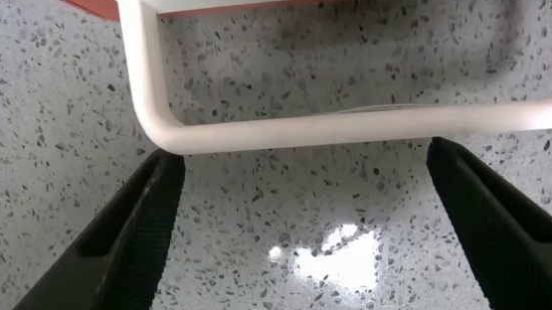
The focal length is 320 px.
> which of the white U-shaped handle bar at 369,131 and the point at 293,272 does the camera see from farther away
The point at 293,272.
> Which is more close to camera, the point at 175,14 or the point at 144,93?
The point at 144,93.
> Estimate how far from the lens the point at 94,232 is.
7.7 cm.
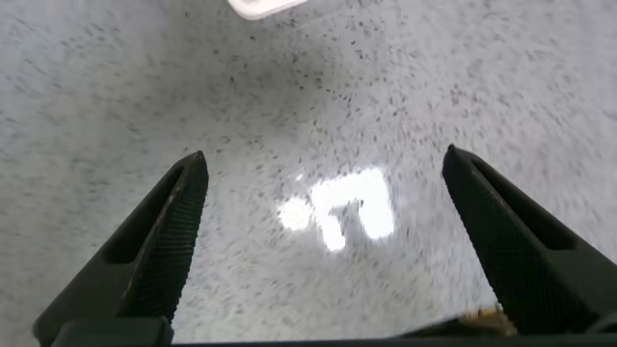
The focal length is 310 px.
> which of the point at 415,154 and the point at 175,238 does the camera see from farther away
The point at 415,154.
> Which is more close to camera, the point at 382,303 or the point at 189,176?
The point at 189,176.
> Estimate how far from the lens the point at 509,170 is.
26.5 cm.
